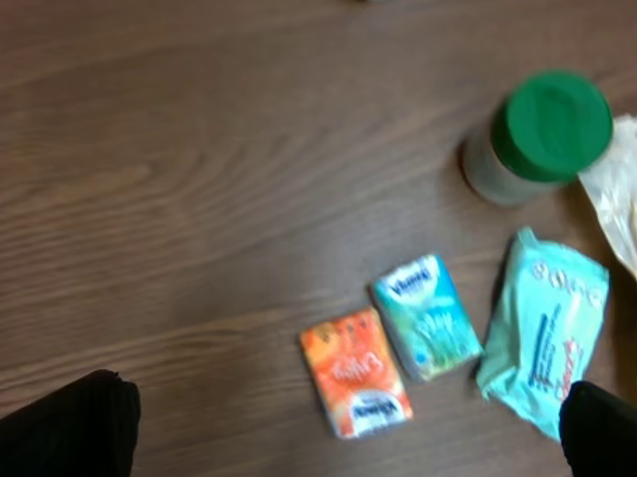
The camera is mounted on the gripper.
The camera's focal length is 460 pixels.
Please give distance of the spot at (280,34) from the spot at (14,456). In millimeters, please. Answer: Roughly 344 millimeters in a straight line.
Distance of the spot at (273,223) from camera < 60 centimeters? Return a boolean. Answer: true
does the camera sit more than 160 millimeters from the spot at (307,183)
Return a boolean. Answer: true
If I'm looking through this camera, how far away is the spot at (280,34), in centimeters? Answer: 35.4 centimeters, roughly.
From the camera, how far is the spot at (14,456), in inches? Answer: Approximately 2.7 inches.
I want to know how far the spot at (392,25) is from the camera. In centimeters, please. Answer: Close to 35.7 centimeters.
